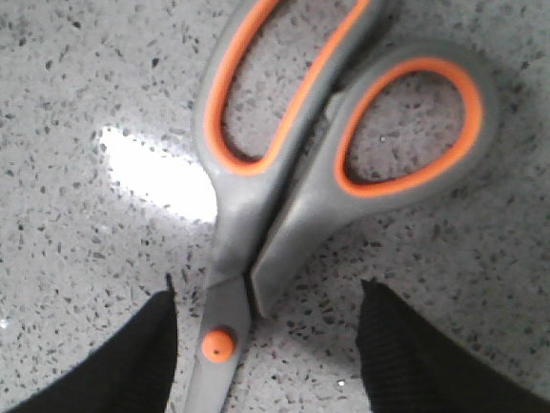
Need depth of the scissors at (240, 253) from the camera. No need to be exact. 0.13 metres
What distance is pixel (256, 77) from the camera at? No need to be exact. 0.13 metres
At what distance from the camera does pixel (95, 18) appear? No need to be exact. 0.13 metres
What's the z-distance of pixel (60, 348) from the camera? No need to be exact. 0.15 metres
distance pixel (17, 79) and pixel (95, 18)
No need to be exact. 0.03 metres
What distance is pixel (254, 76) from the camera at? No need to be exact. 0.13 metres
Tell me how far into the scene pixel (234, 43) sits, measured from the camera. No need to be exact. 0.12 metres
